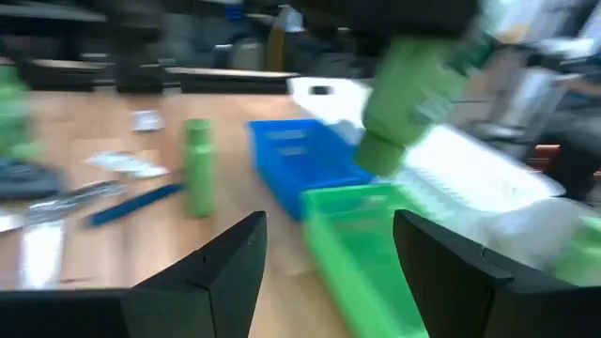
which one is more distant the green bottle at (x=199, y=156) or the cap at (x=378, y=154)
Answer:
Farther: the green bottle
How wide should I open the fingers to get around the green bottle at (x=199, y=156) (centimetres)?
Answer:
That'd be about 2.5 cm.
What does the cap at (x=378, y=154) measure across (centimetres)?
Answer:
Best guess: 2.0 cm.
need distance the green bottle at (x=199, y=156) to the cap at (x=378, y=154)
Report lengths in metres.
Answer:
It comes to 0.191 m.
